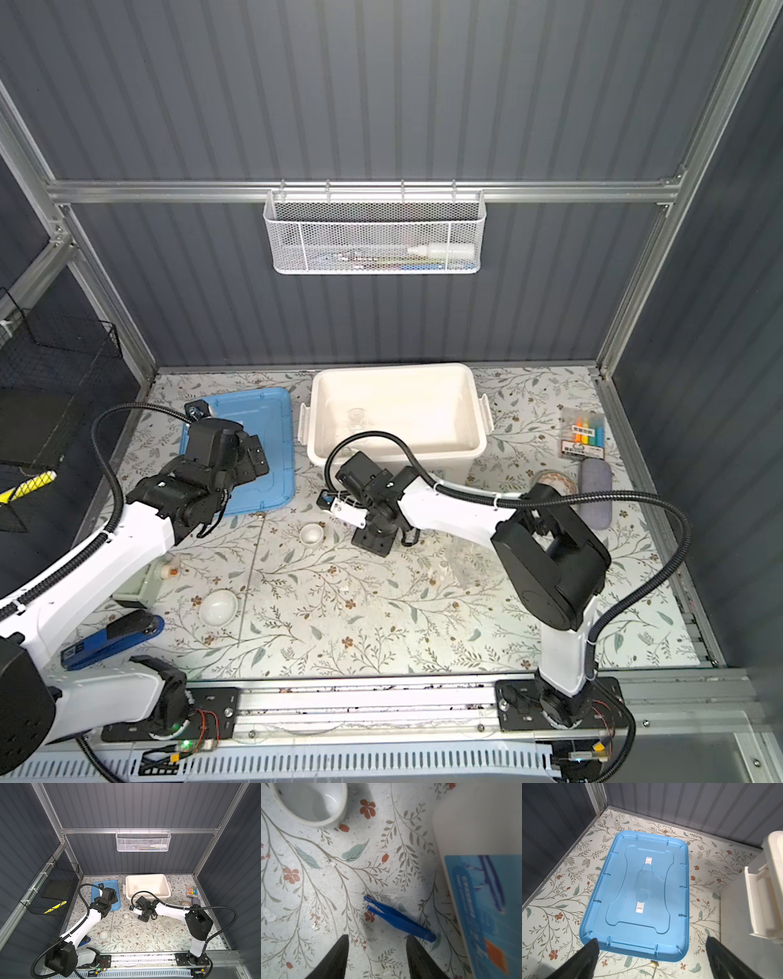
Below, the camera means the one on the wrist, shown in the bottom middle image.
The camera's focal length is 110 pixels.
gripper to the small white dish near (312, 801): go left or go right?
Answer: left
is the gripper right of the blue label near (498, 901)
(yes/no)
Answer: No
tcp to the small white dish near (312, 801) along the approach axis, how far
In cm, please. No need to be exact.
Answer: 6
